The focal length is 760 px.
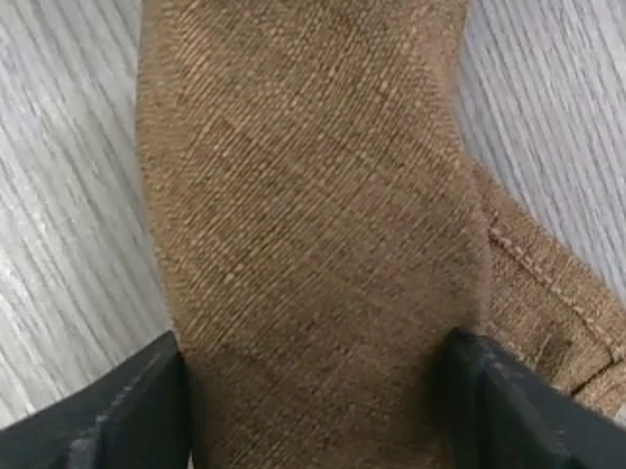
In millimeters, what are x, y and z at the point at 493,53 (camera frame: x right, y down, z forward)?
(36, -36, 151)

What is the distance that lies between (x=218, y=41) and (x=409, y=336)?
5.8 cm

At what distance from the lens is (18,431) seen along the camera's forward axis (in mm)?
93

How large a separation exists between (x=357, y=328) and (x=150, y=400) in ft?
0.120

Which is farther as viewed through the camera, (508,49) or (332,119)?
(508,49)

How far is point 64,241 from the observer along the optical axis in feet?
0.479

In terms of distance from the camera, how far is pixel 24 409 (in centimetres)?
15.0

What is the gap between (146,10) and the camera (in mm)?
124

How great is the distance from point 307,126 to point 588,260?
0.249 ft

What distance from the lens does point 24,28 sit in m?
0.139

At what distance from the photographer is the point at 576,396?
163mm

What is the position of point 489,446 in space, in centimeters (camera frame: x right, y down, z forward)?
(2.8, 3.3, 11.7)

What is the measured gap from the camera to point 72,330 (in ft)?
0.489

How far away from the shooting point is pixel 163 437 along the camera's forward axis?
120 millimetres

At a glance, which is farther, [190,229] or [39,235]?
[39,235]

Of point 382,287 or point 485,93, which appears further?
point 485,93

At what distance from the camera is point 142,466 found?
0.107 metres

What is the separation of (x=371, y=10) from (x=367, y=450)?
0.074m

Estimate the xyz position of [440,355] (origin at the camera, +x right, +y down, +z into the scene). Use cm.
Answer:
(2.3, 2.2, 13.4)

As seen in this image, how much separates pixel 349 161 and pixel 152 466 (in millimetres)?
56

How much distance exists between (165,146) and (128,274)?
0.036 m
